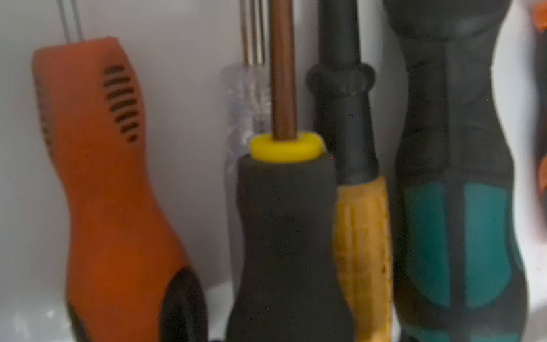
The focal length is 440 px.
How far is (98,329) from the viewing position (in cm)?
9.1

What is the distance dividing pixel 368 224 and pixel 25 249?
0.251 feet

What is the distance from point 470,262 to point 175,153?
0.070m

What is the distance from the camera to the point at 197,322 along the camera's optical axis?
0.321ft

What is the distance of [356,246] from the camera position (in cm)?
9.9

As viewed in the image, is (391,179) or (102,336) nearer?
(102,336)

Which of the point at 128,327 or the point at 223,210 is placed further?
the point at 223,210

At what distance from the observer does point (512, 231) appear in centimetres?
9.8

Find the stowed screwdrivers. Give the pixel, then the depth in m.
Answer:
(454, 216), 0.094 m

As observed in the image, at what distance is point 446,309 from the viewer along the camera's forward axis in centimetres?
9.9

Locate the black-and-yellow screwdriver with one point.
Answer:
[289,312]

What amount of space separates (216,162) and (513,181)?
69 mm

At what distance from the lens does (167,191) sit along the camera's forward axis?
0.109 metres

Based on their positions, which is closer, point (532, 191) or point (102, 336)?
point (102, 336)

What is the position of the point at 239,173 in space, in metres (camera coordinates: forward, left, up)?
(0.086, 0.006, 0.000)

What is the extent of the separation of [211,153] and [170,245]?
0.023 meters

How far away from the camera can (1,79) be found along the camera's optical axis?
0.311ft

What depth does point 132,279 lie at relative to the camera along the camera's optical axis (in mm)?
90

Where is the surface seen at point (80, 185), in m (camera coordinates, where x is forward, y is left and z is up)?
(0.089, 0.036, -0.002)
